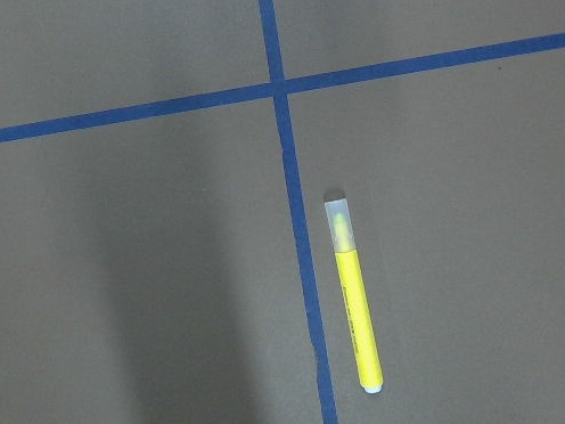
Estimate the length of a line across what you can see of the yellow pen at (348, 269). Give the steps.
True span ≈ 13.3 cm
Edge pixels: (335, 201), (373, 392)
Span in the image = √((373 − 335)² + (392 − 201)²) = 195 px
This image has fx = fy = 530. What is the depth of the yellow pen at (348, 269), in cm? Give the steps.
Depth = focal length × true span / span in the image = 530 × 13.3 / 195 = 36.1 cm
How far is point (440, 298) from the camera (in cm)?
36.7
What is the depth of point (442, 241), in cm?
36.6
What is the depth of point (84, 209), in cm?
38.1
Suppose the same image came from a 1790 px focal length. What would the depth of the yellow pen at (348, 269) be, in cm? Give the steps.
Depth = focal length × true span / span in the image = 1790 × 13.3 / 195 = 122.1 cm
